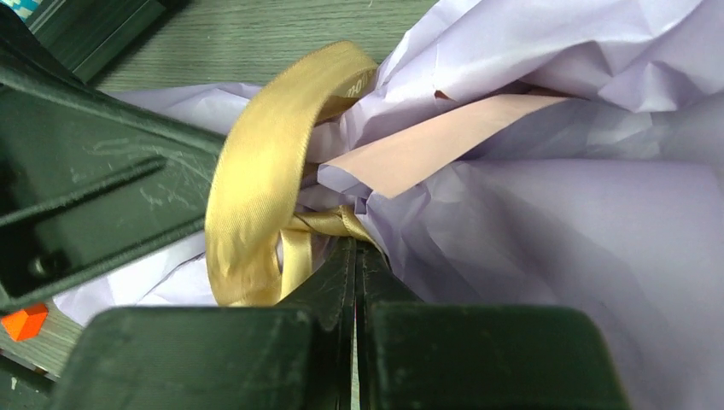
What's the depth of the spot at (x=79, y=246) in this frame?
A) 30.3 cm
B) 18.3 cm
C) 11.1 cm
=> C
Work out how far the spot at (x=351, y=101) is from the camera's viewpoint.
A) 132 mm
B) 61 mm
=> A
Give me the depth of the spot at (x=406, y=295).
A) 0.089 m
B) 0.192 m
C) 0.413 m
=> A
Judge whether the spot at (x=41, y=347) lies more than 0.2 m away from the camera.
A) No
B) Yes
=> B
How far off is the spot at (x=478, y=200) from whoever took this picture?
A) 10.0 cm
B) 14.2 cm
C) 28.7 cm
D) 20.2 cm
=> B
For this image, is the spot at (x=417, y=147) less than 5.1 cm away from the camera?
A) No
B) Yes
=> A
